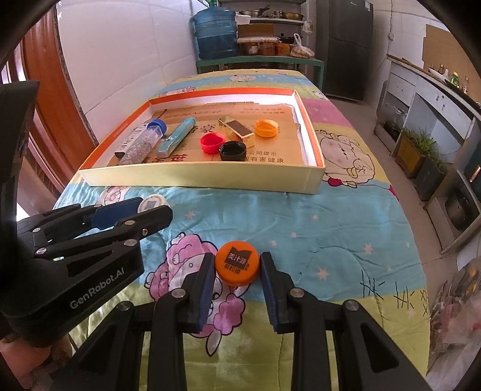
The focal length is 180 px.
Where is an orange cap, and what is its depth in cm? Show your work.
Location: (237, 263)
Endpoints: (237, 240), (237, 287)
Apparent size = 287 - 240 = 47 px
Physical size ≈ 3.1 cm
Depth = focal length * physical size / apparent size = 180 * 3.1 / 47 = 11.9 cm
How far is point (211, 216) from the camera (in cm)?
15.7
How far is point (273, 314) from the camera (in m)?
0.072
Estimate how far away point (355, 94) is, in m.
1.589
